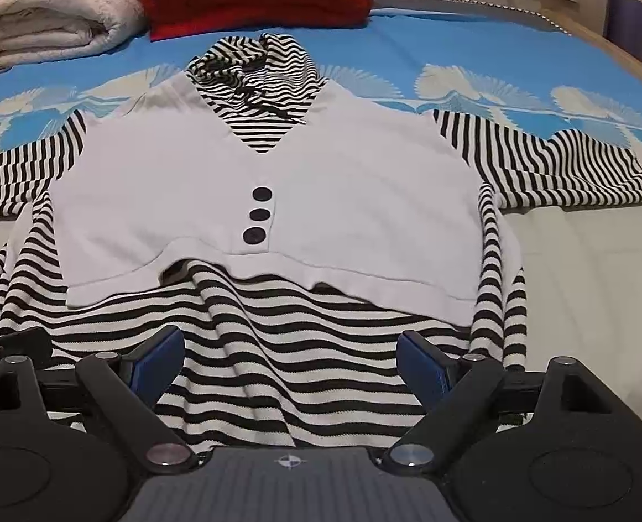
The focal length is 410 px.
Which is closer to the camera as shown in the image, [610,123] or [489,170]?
[489,170]

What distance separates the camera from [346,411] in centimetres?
25.6

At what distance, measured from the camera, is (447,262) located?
13.88 inches

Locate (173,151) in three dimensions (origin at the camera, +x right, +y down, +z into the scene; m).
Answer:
(-0.182, -0.135, 0.477)

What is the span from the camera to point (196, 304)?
310mm

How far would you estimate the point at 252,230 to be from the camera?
357mm

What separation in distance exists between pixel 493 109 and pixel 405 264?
0.407 metres

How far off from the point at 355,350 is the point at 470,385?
214mm

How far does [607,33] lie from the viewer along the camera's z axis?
1071mm

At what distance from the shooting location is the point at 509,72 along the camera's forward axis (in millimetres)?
734

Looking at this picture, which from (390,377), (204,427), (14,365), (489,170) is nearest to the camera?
(14,365)

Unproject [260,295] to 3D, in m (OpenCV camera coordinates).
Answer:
(-0.046, 0.027, 0.314)

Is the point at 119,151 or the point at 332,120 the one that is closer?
the point at 119,151

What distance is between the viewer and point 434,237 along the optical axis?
0.377 meters

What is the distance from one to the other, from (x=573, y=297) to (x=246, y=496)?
369 millimetres

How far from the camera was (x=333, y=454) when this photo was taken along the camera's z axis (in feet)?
0.196

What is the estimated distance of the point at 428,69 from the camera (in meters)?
0.697

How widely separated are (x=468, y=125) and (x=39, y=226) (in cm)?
53.9

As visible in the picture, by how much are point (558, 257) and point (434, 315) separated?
0.534 ft

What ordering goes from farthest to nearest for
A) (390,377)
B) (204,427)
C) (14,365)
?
1. (390,377)
2. (204,427)
3. (14,365)

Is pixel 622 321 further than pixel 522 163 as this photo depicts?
No

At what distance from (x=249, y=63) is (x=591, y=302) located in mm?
647

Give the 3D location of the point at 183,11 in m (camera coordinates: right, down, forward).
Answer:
(-0.329, -0.608, 0.837)
